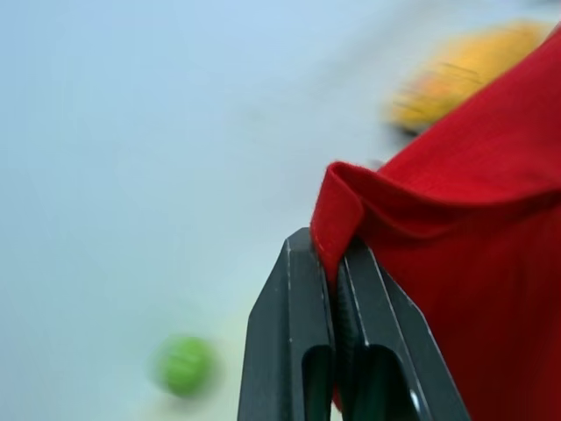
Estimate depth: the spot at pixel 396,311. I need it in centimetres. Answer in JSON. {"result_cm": 6.4}
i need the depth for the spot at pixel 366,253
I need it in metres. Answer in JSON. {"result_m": 0.073}
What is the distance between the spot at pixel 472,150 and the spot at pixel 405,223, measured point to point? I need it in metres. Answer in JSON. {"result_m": 0.038}
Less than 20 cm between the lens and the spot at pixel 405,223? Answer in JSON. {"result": true}
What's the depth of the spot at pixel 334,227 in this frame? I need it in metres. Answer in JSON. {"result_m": 0.075}
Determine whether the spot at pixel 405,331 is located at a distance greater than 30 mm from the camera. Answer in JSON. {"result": true}
